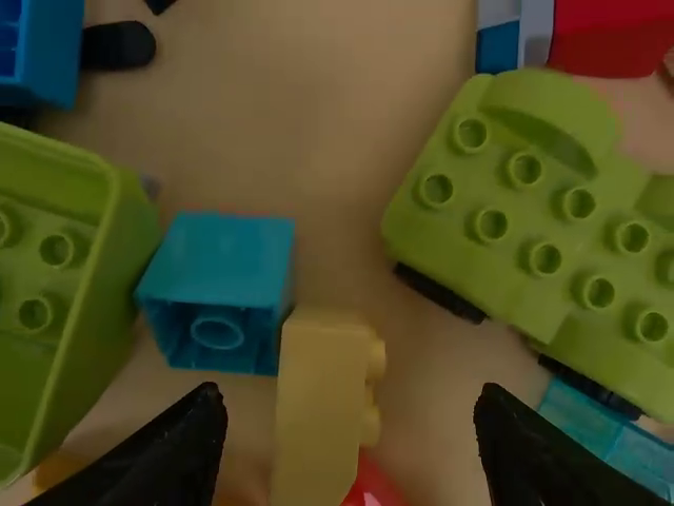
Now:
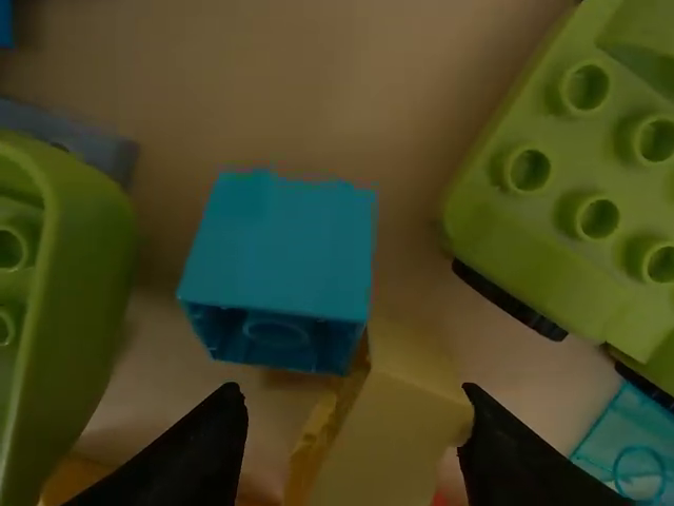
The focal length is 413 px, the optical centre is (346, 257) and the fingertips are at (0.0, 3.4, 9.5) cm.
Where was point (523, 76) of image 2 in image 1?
[433, 130]
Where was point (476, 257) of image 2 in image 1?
[405, 253]
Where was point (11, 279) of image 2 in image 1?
[53, 276]
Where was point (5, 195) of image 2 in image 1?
[57, 214]
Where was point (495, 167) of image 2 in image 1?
[414, 188]
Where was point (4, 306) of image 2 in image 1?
[46, 297]
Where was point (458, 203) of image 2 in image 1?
[390, 214]
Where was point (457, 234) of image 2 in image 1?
[392, 236]
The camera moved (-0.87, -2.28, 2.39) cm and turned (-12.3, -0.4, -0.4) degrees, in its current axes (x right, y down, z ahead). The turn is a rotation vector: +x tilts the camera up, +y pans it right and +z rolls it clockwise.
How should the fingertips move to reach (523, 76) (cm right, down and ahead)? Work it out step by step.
In image 1: (433, 130)
Lens distortion: small
Without the rotation = (433, 130) rotated by (12.3, 0.4, 0.4) degrees = (446, 25)
Parallax in x = 446 - 523 = -77 px
Pixels from centre = 446 - 346 = 100 px
Depth = (focal length × move right - pixels from centre × move ahead) / parallax = (413 × (-0.87) - 100 × 2.39) / (-77) = (-359.31 - 239) / (-77) = -598.31 / (-77) = 7.8 cm
Right of the camera = (x - centre x) × depth / focal length = (523 - 346) × 7.8 / 413 = 3.3 cm
Down from the camera = (y - centre y) × depth / focal length = (76 - 257) × 7.8 / 413 = -3.4 cm
Offset = (right, down, depth) - fingertips = (3.3, -3.4, 7.8) - (0.0, 3.4, 9.5) = (3.3, -6.8, -1.7) cm
Between the fingers? no
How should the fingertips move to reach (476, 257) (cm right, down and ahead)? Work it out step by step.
In image 1: (405, 253)
Lens distortion: small
Without the rotation = (405, 253) rotated by (12.3, 0.4, 0.4) degrees = (410, 163)
Parallax in y = 163 - 257 = -94 px
Pixels from centre = 163 - 257 = -94 px
Depth = (focal length × move down - pixels from centre × move ahead) / parallax = (413 × (-2.28) - (-94) × 2.39) / (-94) = (-941.64 - (-224.66)) / (-94) = -716.98 / (-94) = 7.6 cm
Right of the camera = (x - centre x) × depth / focal length = (476 - 346) × 7.6 / 413 = 2.4 cm
Down from the camera = (y - centre y) × depth / focal length = (257 - 257) × 7.6 / 413 = 0.0 cm
Offset = (right, down, depth) - fingertips = (2.4, 0.0, 7.6) - (0.0, 3.4, 9.5) = (2.4, -3.4, -1.9) cm
Between the fingers? no
